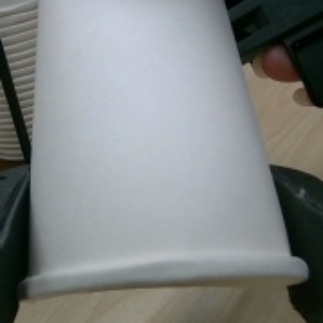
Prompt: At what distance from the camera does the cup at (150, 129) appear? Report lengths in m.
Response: Around 0.068 meters

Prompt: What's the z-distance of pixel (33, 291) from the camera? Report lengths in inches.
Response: Around 2.6 inches

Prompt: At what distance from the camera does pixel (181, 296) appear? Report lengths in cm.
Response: Around 18.4 centimeters

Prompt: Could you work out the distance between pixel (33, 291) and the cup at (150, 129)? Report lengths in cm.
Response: Around 3.5 centimeters

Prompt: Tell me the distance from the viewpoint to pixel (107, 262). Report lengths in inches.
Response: Around 2.5 inches

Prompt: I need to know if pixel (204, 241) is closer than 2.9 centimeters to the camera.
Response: No

